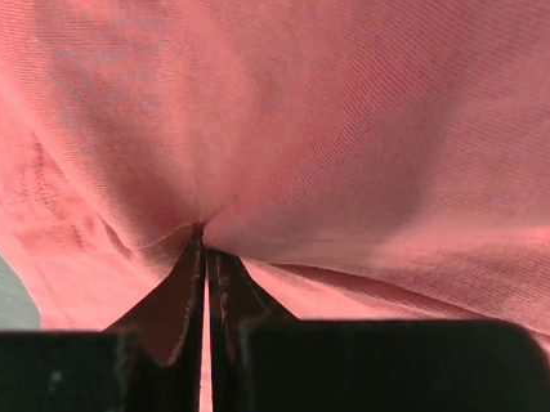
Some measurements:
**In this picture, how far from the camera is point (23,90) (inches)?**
5.0 inches.

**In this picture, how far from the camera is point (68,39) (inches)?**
4.6 inches.

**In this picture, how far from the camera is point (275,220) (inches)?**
5.1 inches.

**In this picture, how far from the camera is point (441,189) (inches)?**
4.2 inches.

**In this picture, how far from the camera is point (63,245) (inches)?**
7.4 inches.

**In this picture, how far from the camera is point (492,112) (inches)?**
3.7 inches.

